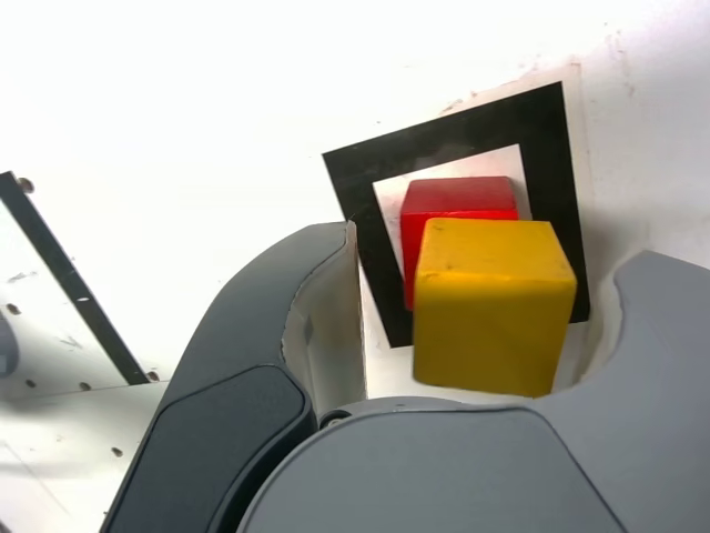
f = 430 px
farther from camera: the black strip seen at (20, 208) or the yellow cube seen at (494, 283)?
the black strip
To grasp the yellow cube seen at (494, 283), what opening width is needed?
3.9 cm
